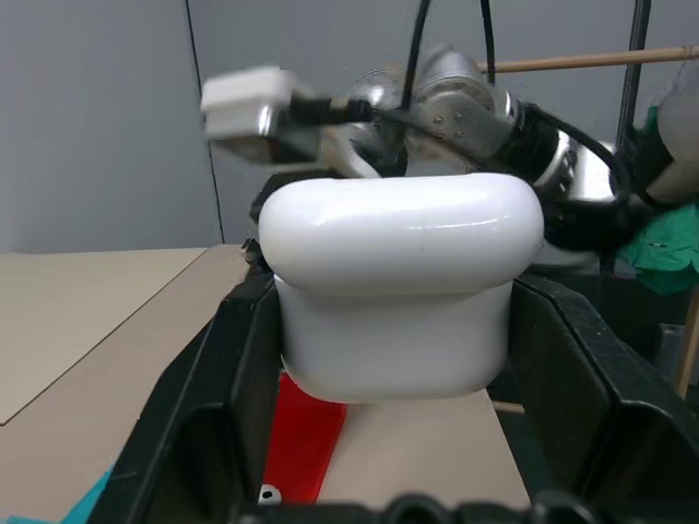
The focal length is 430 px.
Input: Camera distance of the spot at pixel <521, 293> in cm?
Output: It's roughly 8.5 cm from the lens.
Input: How far does the spot at pixel <347, 290> lie from the point of view of this shot in cm?
Output: Estimated at 7.8 cm.
Input: Find the depth of the spot at pixel <176, 265>. Report lengths in cm.
Output: Maybe 67.4 cm.
Input: The spot at pixel <176, 265> and the spot at pixel <352, 417>: distance in cm?
Output: Straight line: 45.9 cm.
Input: Can you tell how far the spot at pixel <516, 166> is from the camera in cm?
Output: Close to 31.0 cm.
Input: The spot at pixel <585, 322> — depth in cm?
Output: 7.1 cm or so.
